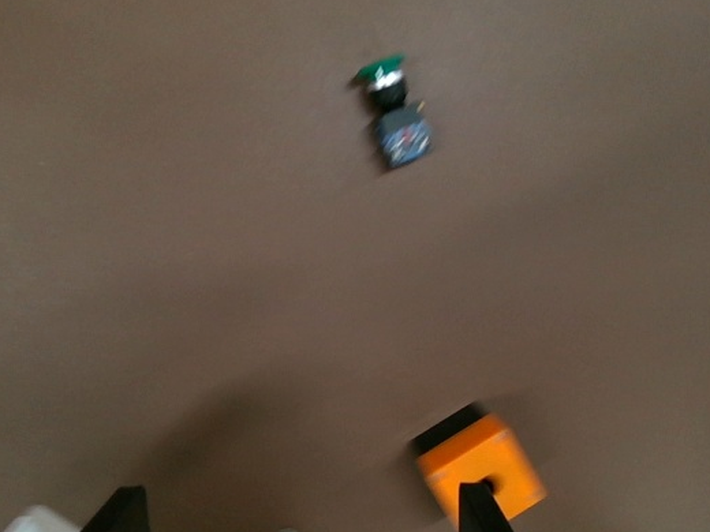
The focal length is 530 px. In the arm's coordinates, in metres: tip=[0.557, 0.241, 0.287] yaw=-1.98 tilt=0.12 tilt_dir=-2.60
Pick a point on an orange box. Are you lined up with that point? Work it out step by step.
Orange box: pixel (470, 448)
Where the gripper would land: (289, 308)
Error right in the picture ≈ 0.144 m
Error up in the picture ≈ -0.113 m
Picture right, in the arm's axes = (cos(yaw), sin(yaw)) = (cos(-1.98), sin(-1.98)) = (-0.398, -0.917)
Picture up, in the arm's axes = (-sin(yaw), cos(yaw)) = (0.917, -0.398)
Move = error right · picture right + error up · picture up = 0.144 · (-0.398, -0.917) + (-0.113) · (0.917, -0.398) = (-0.161, -0.087) m
Goal = tip + move = (0.557, 0.241) + (-0.161, -0.087) = (0.396, 0.154) m
Length of the move = √((-0.161)² + (-0.087)²) = 0.183 m
Lined up (within 0.02 m)? 0.183 ≥ 0.02, so no
